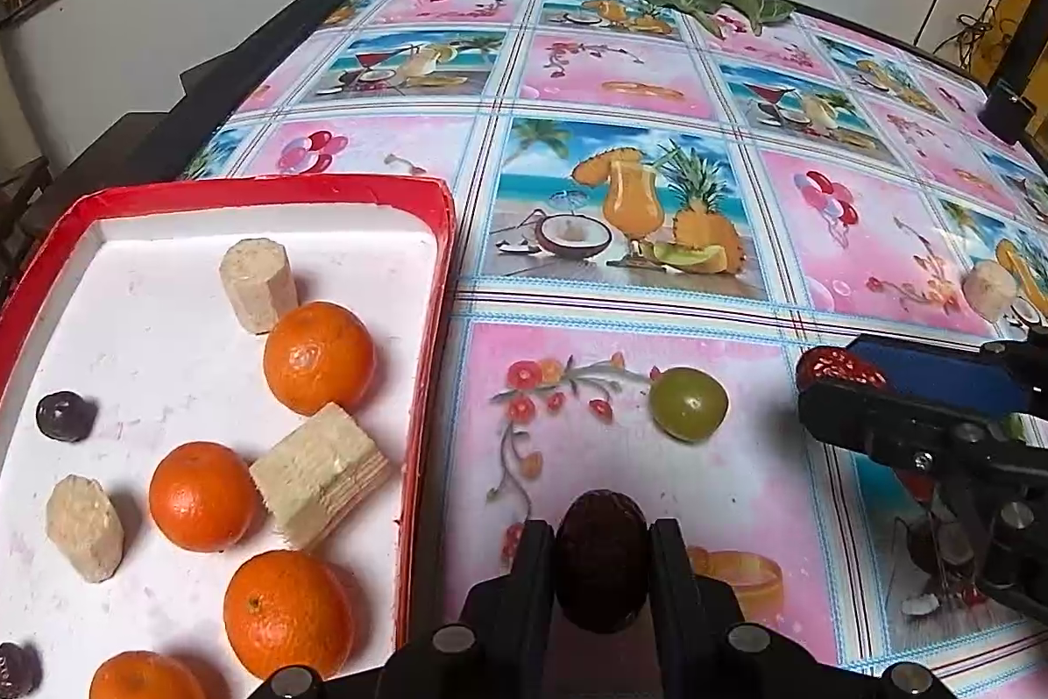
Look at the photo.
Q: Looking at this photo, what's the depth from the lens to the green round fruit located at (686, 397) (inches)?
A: 6.8 in
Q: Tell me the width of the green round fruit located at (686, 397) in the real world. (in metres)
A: 0.026 m
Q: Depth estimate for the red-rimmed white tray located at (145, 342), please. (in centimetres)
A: 16.1 cm
